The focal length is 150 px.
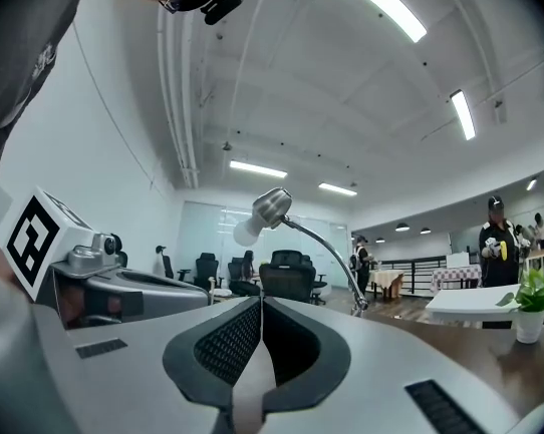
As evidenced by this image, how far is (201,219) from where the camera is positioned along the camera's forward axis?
3.40 metres

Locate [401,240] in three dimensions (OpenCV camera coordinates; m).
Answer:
(4.897, 0.843, 4.678)

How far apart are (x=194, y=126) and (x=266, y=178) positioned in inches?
90.77

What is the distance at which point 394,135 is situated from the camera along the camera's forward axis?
8.392 feet

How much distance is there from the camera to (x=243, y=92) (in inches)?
82.89

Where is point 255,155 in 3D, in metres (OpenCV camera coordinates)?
(-0.396, -1.487, 3.511)

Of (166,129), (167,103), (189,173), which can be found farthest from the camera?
(189,173)

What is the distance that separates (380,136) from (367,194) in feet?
6.96

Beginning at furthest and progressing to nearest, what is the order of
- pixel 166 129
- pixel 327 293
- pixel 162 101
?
pixel 327 293
pixel 166 129
pixel 162 101

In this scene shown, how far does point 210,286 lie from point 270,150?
318.5 cm

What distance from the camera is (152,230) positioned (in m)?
2.22

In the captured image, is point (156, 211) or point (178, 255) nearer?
point (156, 211)

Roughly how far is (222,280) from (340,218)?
4.03m

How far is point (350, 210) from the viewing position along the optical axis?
504.5 centimetres

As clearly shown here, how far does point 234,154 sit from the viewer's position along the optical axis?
3427mm

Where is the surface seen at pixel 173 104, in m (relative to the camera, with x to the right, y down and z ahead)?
(-1.114, -1.293, 1.303)

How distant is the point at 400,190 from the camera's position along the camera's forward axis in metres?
3.42

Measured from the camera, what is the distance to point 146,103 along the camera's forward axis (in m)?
1.24

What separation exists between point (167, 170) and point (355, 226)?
5491mm

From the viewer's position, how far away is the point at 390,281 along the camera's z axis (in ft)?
8.44

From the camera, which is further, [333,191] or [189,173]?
[333,191]

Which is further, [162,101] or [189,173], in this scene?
[189,173]

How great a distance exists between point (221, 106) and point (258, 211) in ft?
10.08
